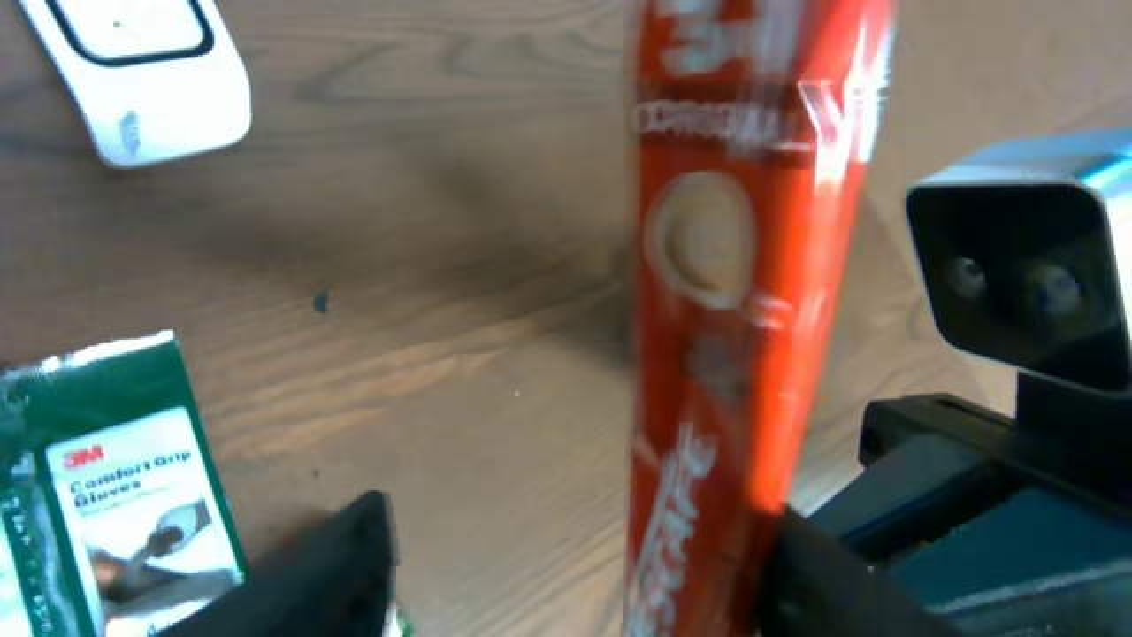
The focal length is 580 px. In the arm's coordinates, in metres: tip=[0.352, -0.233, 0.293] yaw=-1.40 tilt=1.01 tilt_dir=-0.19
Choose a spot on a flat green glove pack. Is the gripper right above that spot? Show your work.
Flat green glove pack: at (133, 478)
Spot straight below the gripper: (564, 523)
Gap right in the picture: about -0.094 m
Gap up in the picture: about 0.043 m
Picture right, in the arm's axes = (cos(yaw), sin(yaw)) = (cos(-1.40), sin(-1.40)) = (0.170, -0.985)
Picture up, in the arm's axes = (-sin(yaw), cos(yaw)) = (0.985, 0.170)
Move = gap right * picture right + gap up * picture up = -0.094 * (0.170, -0.985) + 0.043 * (0.985, 0.170) = (0.026, 0.100) m
Goal = tip + move = (0.352, -0.233) + (0.026, 0.100) = (0.378, -0.133) m
Distance to move = sqrt(0.026^2 + 0.100^2) = 0.103 m
Lined up (within 0.02 m)? 0.103 >= 0.02, so no
